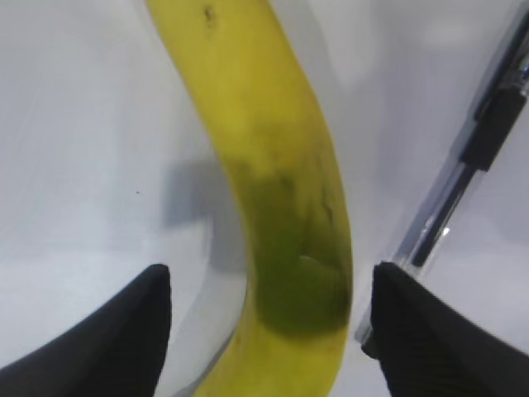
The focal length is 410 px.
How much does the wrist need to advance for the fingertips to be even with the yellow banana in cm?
roughly 0.7 cm
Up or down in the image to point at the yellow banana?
up
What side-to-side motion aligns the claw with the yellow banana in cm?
0.2 cm right
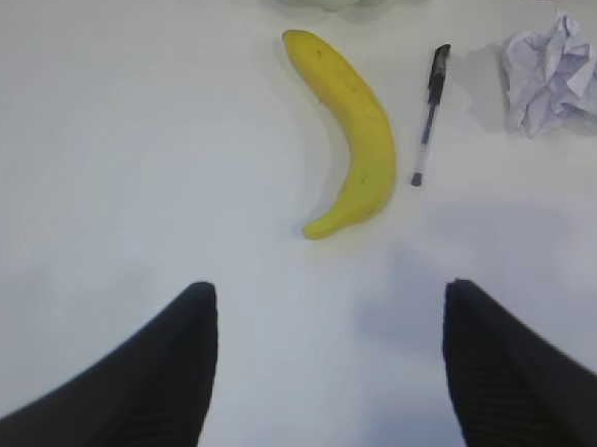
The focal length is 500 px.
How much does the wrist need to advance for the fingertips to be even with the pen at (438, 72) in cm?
roughly 36.2 cm
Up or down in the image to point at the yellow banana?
up
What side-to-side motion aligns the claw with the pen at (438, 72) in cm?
10.1 cm right
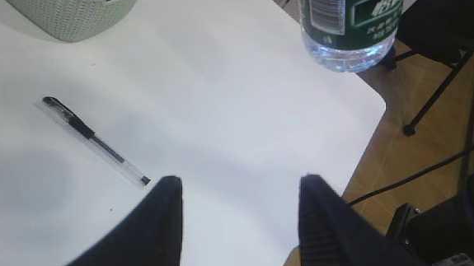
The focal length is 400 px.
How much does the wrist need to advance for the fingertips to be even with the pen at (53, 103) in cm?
roughly 32.1 cm
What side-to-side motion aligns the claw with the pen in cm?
20.5 cm left
